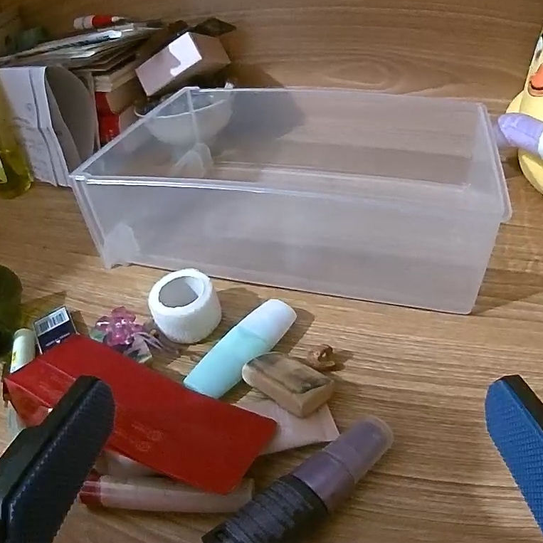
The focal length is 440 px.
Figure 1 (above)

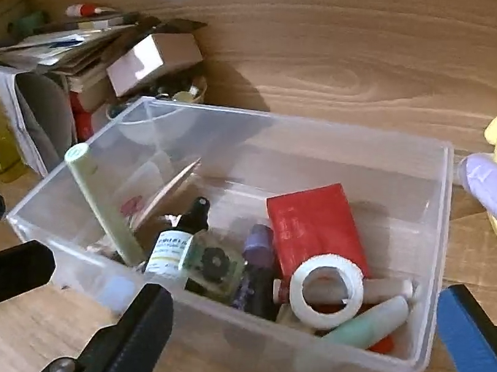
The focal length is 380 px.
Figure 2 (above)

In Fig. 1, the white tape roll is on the left.
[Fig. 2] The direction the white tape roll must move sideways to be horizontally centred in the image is left.
